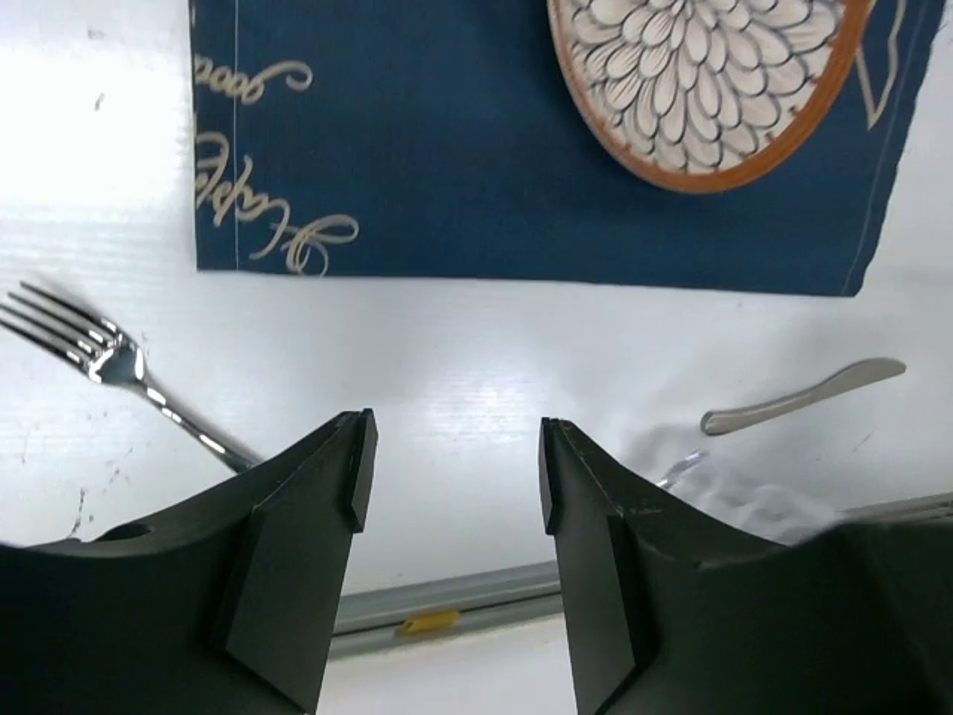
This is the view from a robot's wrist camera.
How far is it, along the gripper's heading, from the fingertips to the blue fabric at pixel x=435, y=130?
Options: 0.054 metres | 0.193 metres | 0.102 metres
0.193 metres
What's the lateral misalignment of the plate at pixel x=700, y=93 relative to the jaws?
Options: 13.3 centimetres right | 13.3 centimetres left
13.3 centimetres right
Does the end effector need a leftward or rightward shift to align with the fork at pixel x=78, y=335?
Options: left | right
left
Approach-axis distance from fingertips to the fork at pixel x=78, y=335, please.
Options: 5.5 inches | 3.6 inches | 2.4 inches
3.6 inches
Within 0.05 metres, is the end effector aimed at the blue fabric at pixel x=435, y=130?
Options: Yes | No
Yes
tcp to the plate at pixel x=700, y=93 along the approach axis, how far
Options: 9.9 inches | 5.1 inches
9.9 inches
